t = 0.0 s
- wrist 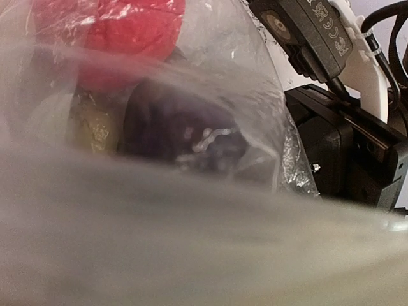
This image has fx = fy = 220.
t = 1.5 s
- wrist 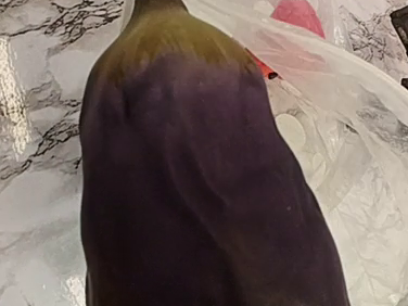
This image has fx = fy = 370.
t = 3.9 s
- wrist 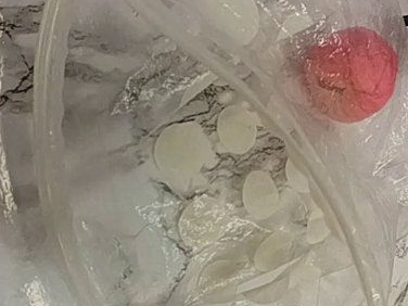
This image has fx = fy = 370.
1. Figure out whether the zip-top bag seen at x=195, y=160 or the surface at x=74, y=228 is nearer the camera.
surface at x=74, y=228
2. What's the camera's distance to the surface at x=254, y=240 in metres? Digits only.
0.227
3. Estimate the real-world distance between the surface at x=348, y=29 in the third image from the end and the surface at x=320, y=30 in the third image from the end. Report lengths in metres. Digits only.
0.017
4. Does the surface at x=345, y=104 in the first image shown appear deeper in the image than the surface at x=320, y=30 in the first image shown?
Yep.
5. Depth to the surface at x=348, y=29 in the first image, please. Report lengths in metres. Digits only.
0.070
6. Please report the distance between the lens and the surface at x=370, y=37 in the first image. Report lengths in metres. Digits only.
0.066
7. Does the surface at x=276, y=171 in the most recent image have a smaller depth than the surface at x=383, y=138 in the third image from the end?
Nope.
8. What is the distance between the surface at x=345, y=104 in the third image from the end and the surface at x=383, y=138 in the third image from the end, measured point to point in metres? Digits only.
0.033
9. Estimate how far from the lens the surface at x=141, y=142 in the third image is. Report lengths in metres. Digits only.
0.181
